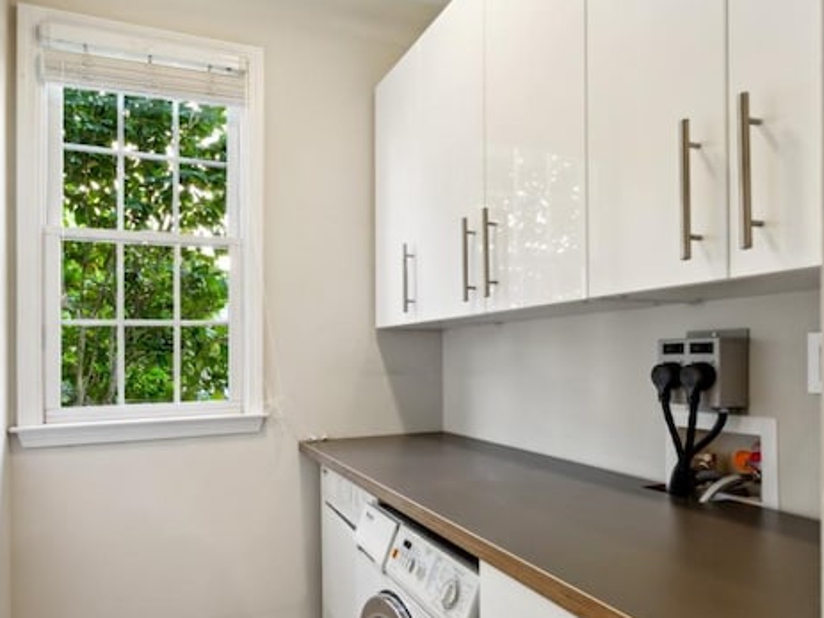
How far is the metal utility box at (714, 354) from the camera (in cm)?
129.6
